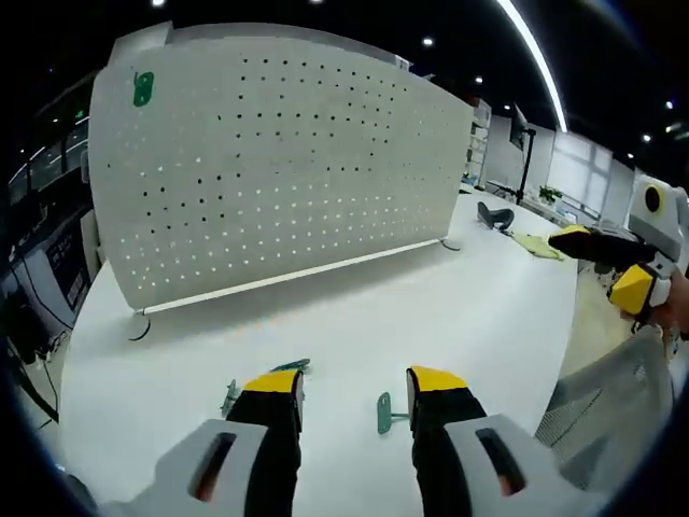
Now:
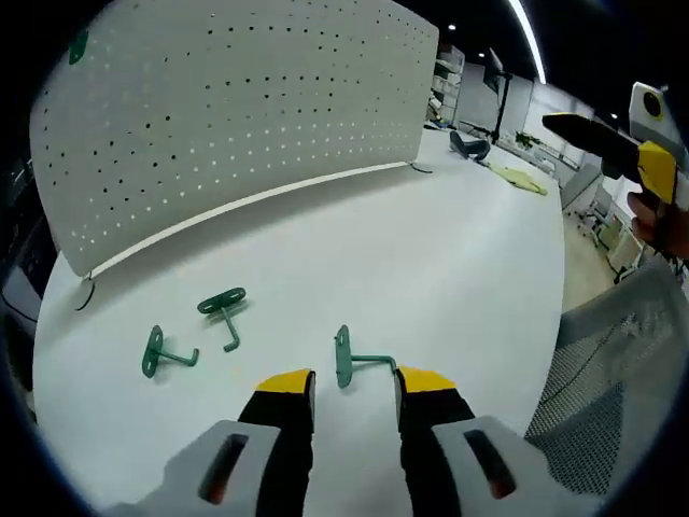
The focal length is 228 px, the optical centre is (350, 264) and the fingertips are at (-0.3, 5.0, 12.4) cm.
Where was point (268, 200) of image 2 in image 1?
[313, 279]
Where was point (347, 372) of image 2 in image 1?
[386, 423]
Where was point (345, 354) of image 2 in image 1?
[385, 412]
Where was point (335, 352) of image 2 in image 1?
[377, 410]
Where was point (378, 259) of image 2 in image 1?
[411, 339]
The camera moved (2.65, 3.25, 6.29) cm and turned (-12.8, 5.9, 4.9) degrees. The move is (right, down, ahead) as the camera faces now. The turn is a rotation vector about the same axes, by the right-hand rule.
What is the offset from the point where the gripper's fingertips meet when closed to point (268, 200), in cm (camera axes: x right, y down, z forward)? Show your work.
Same point in image 1: (313, 279)
Lens distortion: too large to triangulate
Depth by eye ~ 30.8 cm
Right of the camera ~ -11.9 cm
Down from the camera ~ -9.2 cm
Offset = (right, down, depth) - fingertips = (-11.9, -9.2, 30.8) - (-0.3, 5.0, 12.4) = (-11.6, -14.2, 18.4) cm
Is that point where the fingertips would close? no
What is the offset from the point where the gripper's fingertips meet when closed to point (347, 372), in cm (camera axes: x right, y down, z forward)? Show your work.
Same point in image 1: (386, 423)
Lens distortion: too large to triangulate
Depth by eye ~ 13.4 cm
Right of the camera ~ -0.2 cm
Down from the camera ~ 6.9 cm
Offset = (right, down, depth) - fingertips = (-0.2, 6.9, 13.4) - (-0.3, 5.0, 12.4) = (0.1, 1.9, 1.0) cm
Is that point where the fingertips would close? no
